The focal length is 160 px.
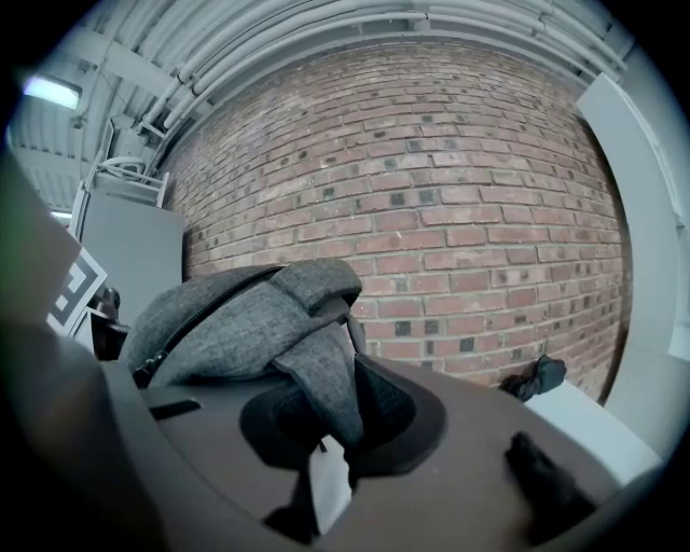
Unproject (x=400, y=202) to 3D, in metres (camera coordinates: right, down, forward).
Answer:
(0.145, -0.201, 0.411)

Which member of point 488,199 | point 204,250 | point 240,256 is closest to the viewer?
point 488,199

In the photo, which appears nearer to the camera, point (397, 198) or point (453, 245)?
point (453, 245)

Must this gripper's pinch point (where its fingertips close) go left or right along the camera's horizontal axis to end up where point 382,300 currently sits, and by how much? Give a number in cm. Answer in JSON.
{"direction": "right", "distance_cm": 10.0}

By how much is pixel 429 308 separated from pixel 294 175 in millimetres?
598

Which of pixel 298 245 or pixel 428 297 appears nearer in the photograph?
pixel 428 297

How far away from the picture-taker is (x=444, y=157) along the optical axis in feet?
1.227

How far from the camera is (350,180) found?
447mm

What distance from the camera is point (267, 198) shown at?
52.6 cm

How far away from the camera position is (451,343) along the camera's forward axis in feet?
1.242

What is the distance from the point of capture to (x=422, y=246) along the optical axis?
0.399m

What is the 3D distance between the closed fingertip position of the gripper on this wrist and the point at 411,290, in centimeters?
34.8

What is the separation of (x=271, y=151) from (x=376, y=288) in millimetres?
672

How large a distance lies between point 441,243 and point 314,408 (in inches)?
17.25

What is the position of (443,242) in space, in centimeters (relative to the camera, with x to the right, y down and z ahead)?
(25.1, -8.8, 38.5)

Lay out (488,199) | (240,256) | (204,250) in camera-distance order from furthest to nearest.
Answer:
(204,250) > (240,256) > (488,199)

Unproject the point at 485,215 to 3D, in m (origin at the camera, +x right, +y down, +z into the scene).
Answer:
(0.377, -0.166, 0.351)

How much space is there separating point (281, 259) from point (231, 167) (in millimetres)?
584

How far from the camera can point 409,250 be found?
0.410 m

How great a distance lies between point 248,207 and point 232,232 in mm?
126

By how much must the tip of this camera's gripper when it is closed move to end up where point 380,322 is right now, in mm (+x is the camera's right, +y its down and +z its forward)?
(95, 76, 322)

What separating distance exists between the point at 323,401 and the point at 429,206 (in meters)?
0.469

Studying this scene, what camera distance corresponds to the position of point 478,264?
0.360 meters

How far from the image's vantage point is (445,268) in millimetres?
385

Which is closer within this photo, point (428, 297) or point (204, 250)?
point (428, 297)

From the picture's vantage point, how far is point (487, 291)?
353mm

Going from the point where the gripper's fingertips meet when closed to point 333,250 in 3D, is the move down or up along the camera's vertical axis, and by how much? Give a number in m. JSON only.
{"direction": "up", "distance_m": 0.125}
